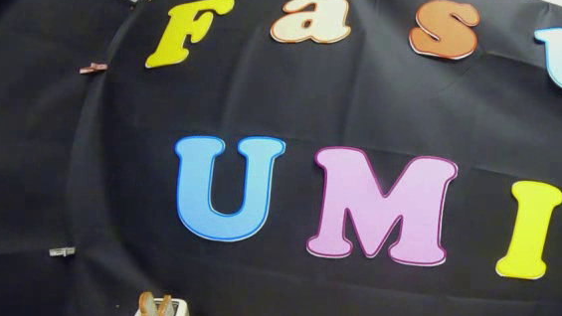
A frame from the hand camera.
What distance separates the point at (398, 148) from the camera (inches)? approx. 30.2 in
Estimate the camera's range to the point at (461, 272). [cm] approx. 67.0 cm
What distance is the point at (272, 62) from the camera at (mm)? approx. 892 mm
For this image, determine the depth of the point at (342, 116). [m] approx. 0.815 m
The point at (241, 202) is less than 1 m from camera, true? yes
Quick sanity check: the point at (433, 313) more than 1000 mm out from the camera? no
